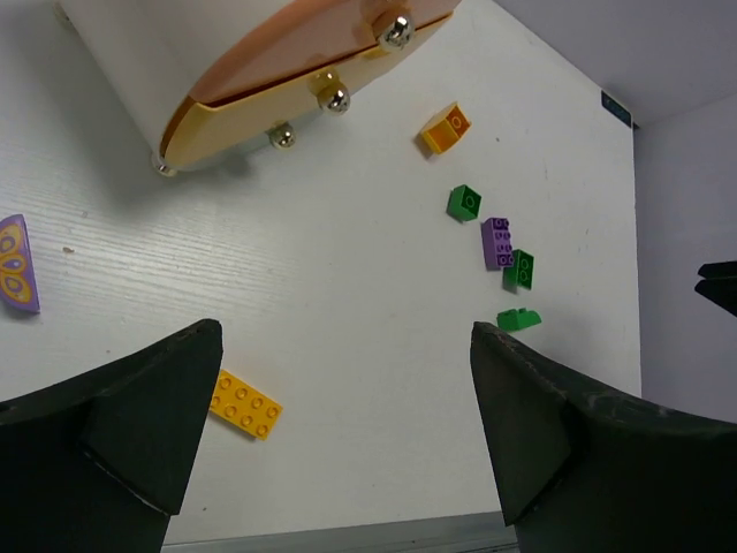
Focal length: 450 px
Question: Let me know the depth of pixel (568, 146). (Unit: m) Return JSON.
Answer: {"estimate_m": 0.73}

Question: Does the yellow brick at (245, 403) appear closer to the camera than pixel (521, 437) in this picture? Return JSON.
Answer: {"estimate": false}

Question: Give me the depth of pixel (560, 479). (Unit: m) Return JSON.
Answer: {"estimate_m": 0.08}

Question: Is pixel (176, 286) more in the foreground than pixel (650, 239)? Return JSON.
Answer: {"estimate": true}

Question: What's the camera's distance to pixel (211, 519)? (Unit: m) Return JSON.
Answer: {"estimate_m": 0.36}

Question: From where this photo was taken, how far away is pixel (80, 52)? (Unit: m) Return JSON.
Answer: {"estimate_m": 0.35}

